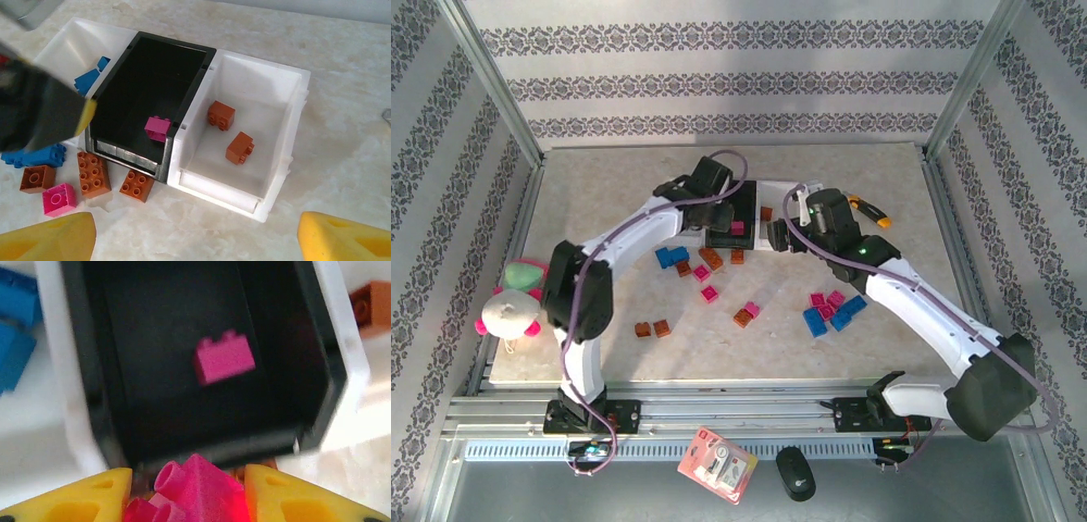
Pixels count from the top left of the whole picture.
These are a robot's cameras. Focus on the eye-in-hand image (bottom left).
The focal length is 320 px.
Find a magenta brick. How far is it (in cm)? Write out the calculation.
Location: (197, 495)
Edges: (128, 507), (248, 507)
Span in the image = 248 - 128 = 120 px
Actual span ~ 2.6 cm
Depth = focal length * actual span / span in the image = 320 * 2.6 / 120 = 6.9 cm
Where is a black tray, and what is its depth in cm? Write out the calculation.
Location: (294, 292)
Edges: (73, 331), (319, 285)
Span in the image = sqrt((319 - 73)**2 + (331 - 285)**2) = 250 px
Actual span ~ 11.9 cm
Depth = focal length * actual span / span in the image = 320 * 11.9 / 250 = 15.2 cm
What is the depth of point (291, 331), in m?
0.17
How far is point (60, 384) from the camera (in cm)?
14.0
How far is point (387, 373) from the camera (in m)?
0.23
